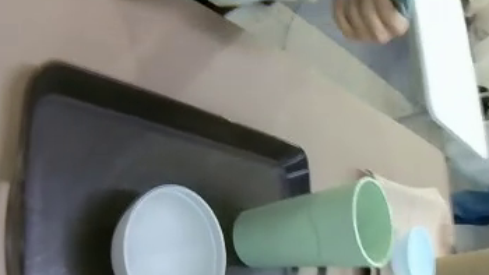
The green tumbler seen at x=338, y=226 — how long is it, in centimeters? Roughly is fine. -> About 18 cm.
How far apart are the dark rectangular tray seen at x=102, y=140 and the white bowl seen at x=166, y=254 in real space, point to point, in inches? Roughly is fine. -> About 5 in.
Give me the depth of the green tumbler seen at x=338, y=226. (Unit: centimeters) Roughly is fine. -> About 49 cm.
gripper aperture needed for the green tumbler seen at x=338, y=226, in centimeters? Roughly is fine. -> About 8 cm.
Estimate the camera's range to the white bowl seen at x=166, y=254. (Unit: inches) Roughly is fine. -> About 18 in.
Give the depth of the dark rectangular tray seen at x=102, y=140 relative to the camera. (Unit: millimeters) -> About 460 mm.
